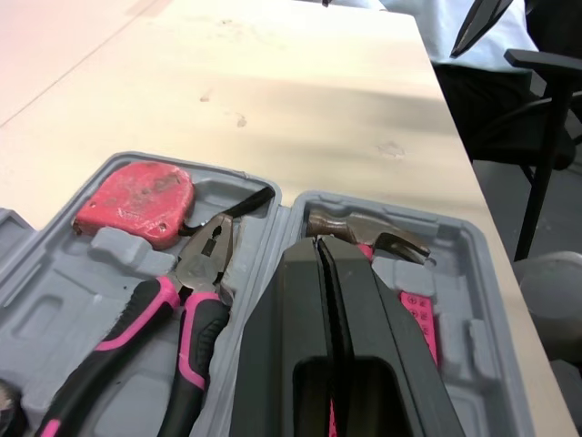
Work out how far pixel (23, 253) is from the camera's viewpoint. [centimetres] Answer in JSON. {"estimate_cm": 17.9}
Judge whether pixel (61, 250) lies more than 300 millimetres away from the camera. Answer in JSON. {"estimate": false}
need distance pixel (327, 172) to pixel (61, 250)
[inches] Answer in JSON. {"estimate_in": 6.9}
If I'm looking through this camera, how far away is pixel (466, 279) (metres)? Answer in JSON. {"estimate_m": 0.199}
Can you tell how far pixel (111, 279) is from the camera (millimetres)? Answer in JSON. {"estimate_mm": 183}
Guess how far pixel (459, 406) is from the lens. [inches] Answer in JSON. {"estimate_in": 6.0}
